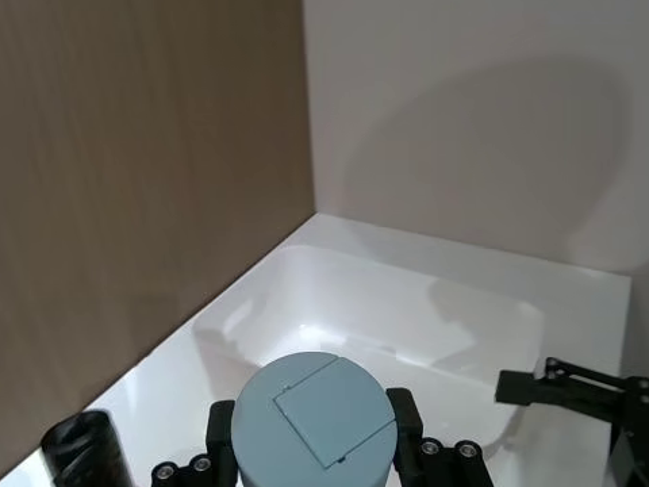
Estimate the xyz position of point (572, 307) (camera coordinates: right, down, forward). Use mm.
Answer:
(324, 84, 716)

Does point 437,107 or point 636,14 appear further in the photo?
point 437,107

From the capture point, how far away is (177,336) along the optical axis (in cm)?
67.7

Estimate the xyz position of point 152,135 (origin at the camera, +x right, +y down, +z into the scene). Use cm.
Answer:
(-19.2, -12.0, 58.0)

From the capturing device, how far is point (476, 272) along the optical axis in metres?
0.791

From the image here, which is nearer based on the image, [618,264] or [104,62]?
[104,62]

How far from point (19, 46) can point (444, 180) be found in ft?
1.924

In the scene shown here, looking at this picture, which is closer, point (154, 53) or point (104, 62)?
point (104, 62)

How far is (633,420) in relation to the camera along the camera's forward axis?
26.0cm

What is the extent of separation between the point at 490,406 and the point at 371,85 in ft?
1.550

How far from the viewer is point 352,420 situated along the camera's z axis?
0.168 m

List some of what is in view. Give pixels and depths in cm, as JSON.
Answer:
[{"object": "pale wall", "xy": [491, 127], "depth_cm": 74.4}]

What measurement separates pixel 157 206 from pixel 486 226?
48.7cm

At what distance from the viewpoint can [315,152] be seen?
0.893 meters

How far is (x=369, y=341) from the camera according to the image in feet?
2.097

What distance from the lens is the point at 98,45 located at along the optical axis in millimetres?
495

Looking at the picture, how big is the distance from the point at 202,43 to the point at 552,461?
0.577 meters

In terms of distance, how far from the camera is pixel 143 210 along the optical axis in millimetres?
594
